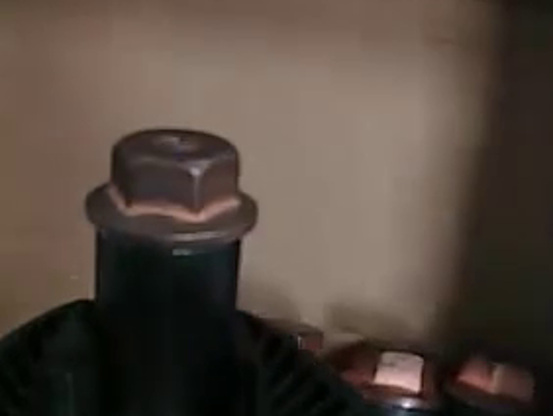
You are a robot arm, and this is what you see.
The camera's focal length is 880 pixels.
### the depth at pixel (51, 40)? No need to be exact.
192 mm.

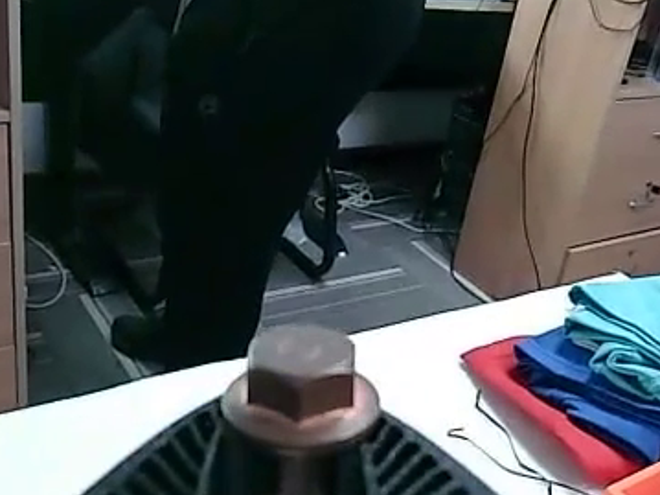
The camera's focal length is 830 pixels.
### the depth at pixel (2, 109)? No need to be exact.
1430 mm.

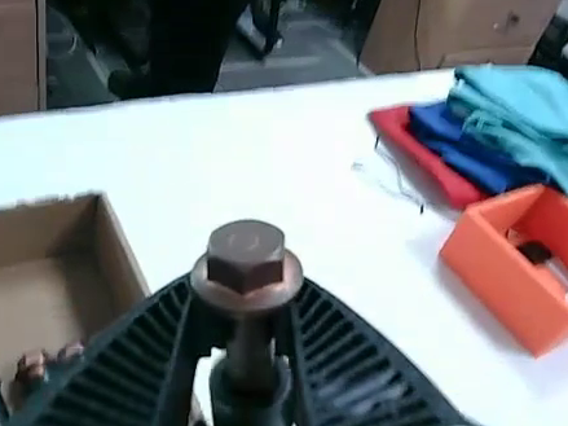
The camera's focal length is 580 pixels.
### the depth at pixel (342, 172)? No need to be exact.
537 mm.

